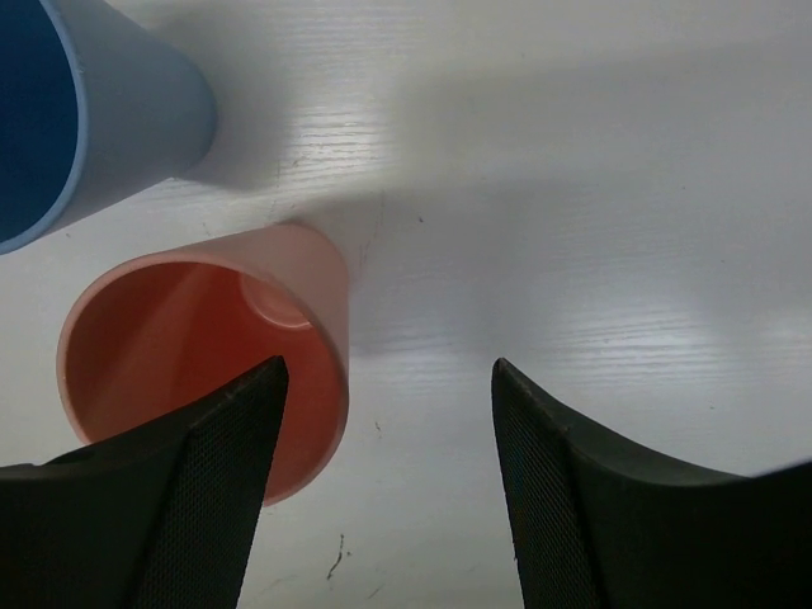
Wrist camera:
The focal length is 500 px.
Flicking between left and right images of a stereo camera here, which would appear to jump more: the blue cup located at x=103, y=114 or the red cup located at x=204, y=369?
the blue cup
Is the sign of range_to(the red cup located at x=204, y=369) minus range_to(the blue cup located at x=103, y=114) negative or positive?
positive
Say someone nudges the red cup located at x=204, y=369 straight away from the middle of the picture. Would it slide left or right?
left
